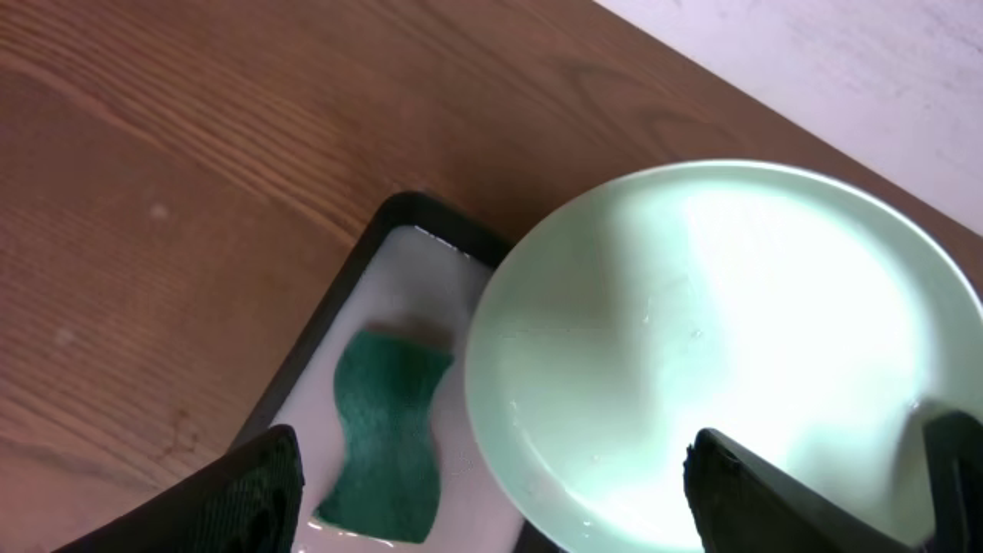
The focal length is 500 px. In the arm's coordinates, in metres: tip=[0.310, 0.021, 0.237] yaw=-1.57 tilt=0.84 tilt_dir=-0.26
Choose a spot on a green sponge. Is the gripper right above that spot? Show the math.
Green sponge: pixel (384, 498)
Where the gripper would land: (385, 455)
Error right in the image ≈ 0.001 m
Error up in the image ≈ -0.023 m
Image right, in the arm's axes = (cos(yaw), sin(yaw)) = (cos(-1.57), sin(-1.57)) = (0.001, -1.000)
Image up, in the arm's axes = (-sin(yaw), cos(yaw)) = (1.000, 0.001)
Move = error right * image right + error up * image up = 0.001 * (0.001, -1.000) + (-0.023) * (1.000, 0.001) = (-0.023, -0.001) m
Goal = tip + move = (0.310, 0.021) + (-0.023, -0.001) = (0.287, 0.020) m
Distance to move = sqrt((-0.023)^2 + (-0.001)^2) = 0.023 m
Lined up (within 0.02 m)? 0.023 >= 0.02, so no
